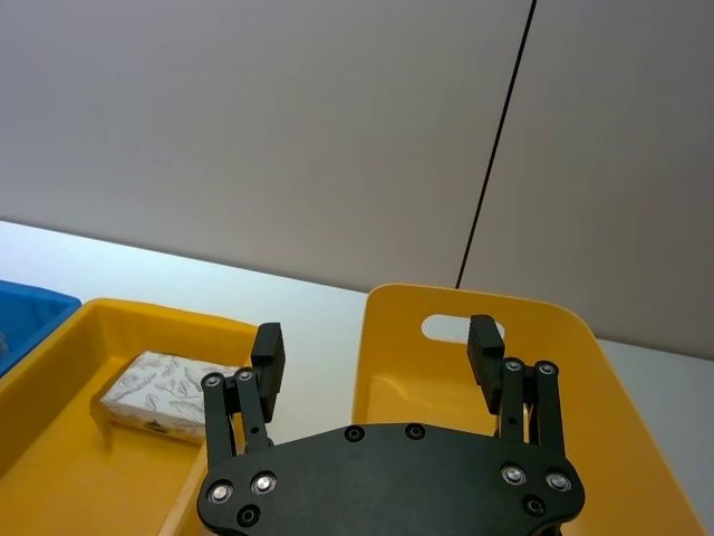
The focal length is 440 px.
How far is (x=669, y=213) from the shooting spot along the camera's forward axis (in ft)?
1.550

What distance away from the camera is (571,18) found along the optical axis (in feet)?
1.287

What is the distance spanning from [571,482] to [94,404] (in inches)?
15.08

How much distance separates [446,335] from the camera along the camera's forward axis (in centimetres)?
53.7

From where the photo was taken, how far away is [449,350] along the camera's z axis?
43.8cm

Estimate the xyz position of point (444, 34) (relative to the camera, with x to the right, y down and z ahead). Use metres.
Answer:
(0.082, -0.224, 0.419)

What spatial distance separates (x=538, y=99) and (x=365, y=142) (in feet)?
0.601

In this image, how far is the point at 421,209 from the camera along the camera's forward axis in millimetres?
524

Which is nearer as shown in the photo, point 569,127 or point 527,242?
point 569,127

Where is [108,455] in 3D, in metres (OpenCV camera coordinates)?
(-0.204, 0.153, 0.355)

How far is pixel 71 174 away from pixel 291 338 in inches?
14.92

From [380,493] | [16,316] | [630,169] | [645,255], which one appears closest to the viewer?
[380,493]

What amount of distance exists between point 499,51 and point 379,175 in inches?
6.91

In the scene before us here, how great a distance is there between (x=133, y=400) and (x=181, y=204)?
29.6 centimetres

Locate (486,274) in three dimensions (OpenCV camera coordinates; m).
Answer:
(0.162, 0.008, 0.556)

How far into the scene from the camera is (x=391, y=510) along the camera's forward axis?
0.316 feet

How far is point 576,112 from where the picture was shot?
0.436 m

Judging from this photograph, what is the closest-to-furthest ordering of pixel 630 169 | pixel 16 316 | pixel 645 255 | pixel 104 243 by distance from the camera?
pixel 16 316 → pixel 630 169 → pixel 645 255 → pixel 104 243

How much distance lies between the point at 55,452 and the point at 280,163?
1.172 feet

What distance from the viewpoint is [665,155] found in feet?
1.447

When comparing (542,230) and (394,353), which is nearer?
(394,353)

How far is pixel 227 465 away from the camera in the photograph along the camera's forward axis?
0.112m

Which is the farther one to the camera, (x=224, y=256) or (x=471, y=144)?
(x=224, y=256)
